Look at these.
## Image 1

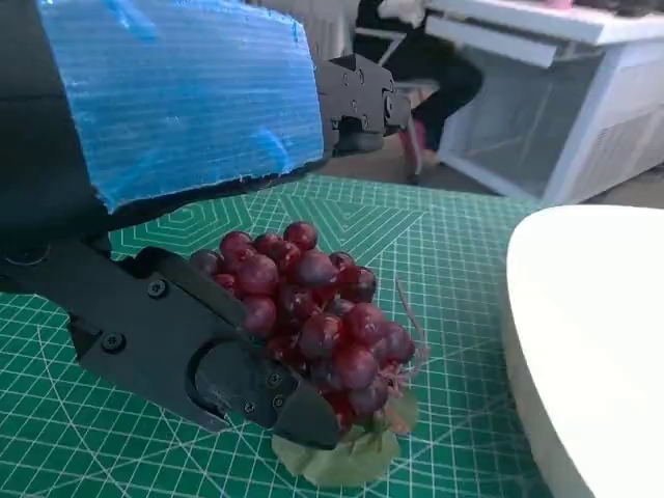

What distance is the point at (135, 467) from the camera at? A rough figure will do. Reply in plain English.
The estimated depth of the point at (135, 467) from the camera is 171 mm.
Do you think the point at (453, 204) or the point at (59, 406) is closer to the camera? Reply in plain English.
Weighing the point at (453, 204) against the point at (59, 406) for camera distance, the nearer is the point at (59, 406).
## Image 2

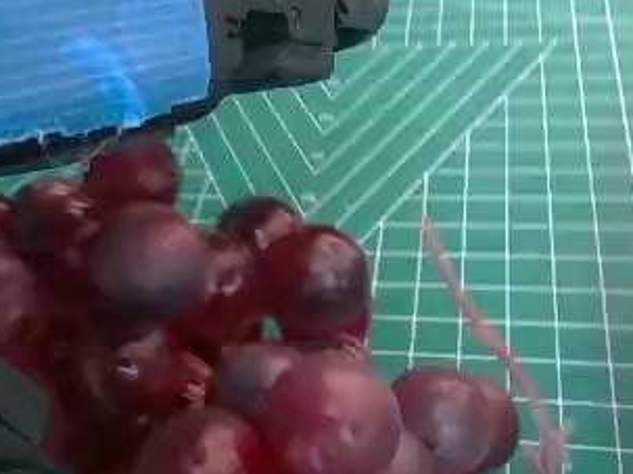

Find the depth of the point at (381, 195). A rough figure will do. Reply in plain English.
In this image, the depth of the point at (381, 195) is roughly 221 mm.
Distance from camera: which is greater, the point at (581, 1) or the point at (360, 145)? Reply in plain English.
Of the point at (581, 1) and the point at (360, 145), the one sitting further away is the point at (581, 1).
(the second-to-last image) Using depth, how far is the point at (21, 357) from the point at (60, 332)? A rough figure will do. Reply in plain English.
The point at (21, 357) and the point at (60, 332) sit about 21 mm from each other.
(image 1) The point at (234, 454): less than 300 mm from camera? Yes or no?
Yes.
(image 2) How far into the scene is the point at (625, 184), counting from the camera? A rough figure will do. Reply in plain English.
The distance from the camera to the point at (625, 184) is 214 mm.
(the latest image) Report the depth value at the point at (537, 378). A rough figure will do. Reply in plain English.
The distance between the lens and the point at (537, 378) is 172 mm.
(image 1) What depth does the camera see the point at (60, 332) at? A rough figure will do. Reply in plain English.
From the lens, the point at (60, 332) is about 223 mm away.
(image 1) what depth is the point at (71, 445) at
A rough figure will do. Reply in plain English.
The point at (71, 445) sits 176 mm from the camera.
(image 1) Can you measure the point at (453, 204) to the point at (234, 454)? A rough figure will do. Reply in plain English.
The distance separating the point at (453, 204) and the point at (234, 454) is roughly 276 mm.
